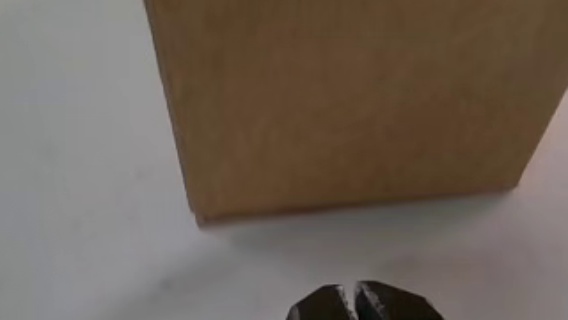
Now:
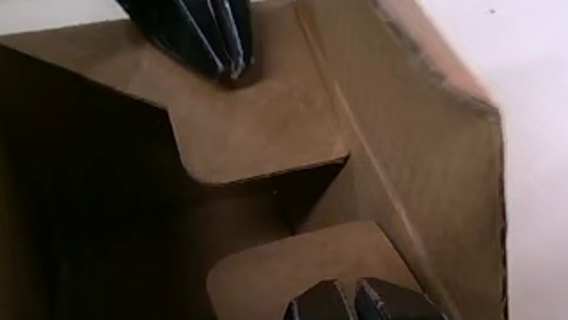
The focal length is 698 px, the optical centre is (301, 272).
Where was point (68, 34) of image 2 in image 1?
out of view
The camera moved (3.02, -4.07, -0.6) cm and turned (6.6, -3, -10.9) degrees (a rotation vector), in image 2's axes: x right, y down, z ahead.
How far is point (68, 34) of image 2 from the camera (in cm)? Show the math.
Match in image 1: out of view, so can't triangulate
Estimated depth ~ 13.6 cm
